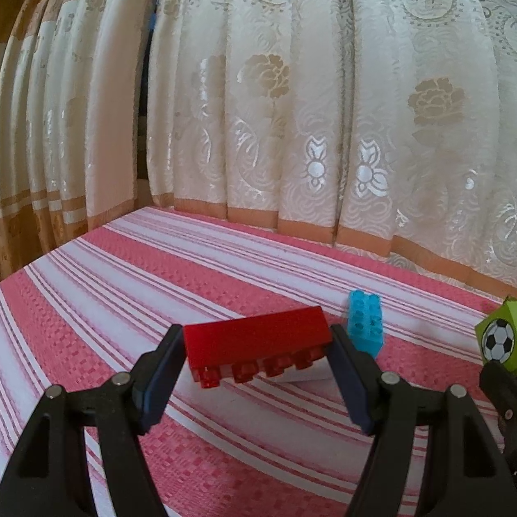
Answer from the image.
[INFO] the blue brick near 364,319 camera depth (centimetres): 18.8
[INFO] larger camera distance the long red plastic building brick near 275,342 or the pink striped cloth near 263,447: pink striped cloth
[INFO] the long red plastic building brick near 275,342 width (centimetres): 2.3
